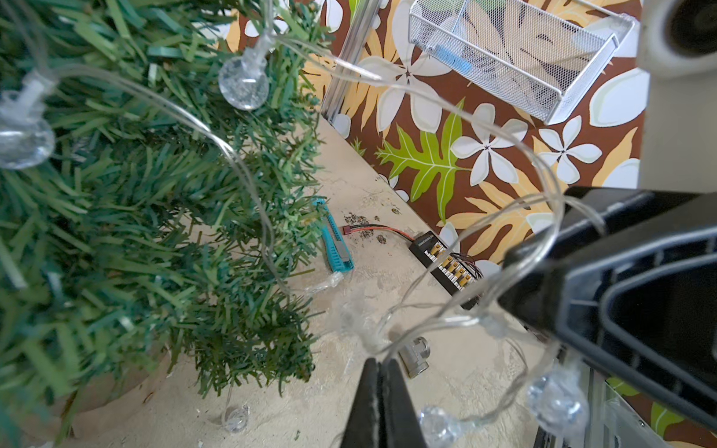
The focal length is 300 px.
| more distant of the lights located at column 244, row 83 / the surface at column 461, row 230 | The surface at column 461, row 230. |
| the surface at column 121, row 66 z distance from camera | 9.0 centimetres. |
